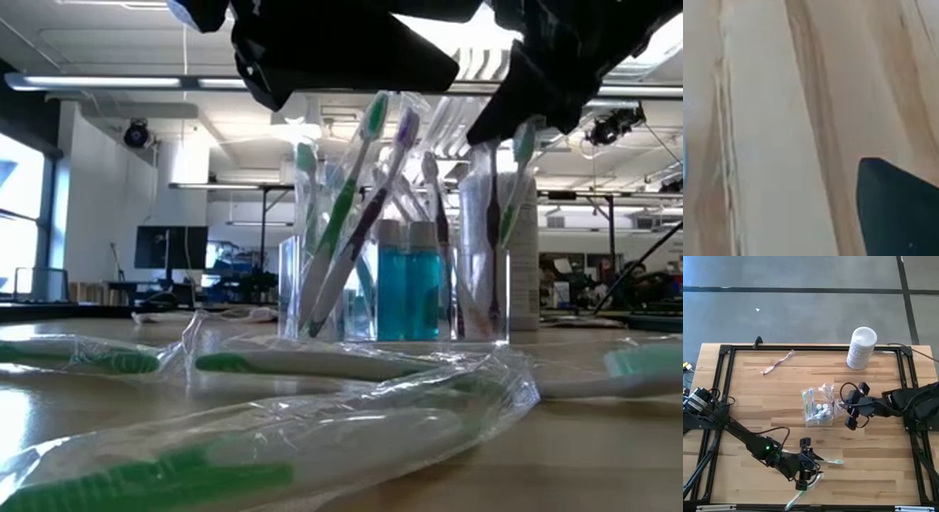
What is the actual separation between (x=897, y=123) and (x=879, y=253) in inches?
6.73

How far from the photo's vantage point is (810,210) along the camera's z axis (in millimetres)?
234

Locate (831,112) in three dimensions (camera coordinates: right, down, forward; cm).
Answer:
(0.9, -0.8, 26.6)

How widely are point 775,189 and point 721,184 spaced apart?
0.078 ft

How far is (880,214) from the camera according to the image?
0.327 feet

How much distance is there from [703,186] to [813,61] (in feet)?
0.30

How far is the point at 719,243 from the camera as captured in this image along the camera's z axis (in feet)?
0.72

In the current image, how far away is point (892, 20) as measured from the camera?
1.014ft

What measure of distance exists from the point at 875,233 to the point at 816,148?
15.1 centimetres

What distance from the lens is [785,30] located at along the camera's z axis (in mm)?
295

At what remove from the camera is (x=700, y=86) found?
26.4cm

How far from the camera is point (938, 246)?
0.08 meters

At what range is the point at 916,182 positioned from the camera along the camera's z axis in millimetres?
97

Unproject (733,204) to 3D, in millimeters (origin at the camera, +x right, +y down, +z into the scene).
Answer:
(-34, 33, 230)

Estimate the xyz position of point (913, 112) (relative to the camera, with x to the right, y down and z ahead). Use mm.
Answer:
(48, -8, 273)

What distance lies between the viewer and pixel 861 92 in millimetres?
275

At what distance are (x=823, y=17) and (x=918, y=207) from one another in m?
0.23
